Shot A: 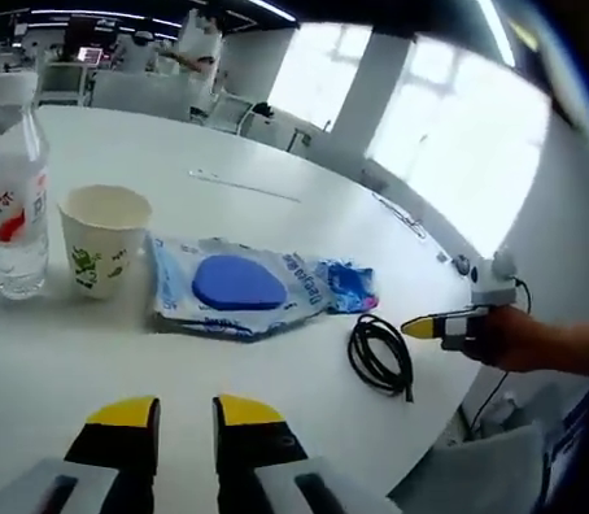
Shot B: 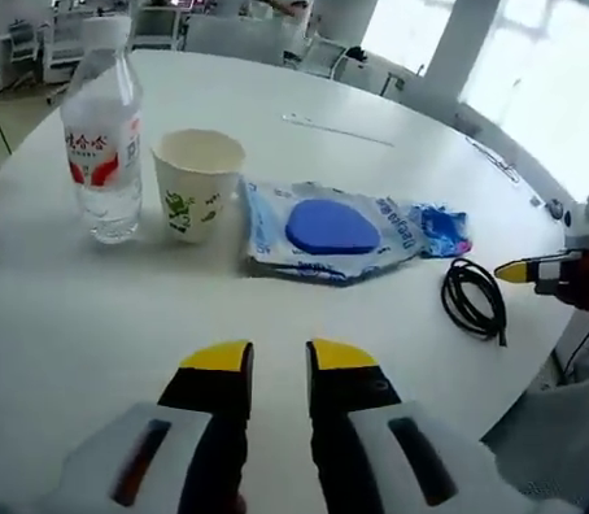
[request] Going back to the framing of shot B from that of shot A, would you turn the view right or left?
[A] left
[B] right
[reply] A
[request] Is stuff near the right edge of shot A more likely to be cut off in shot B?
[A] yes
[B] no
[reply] A
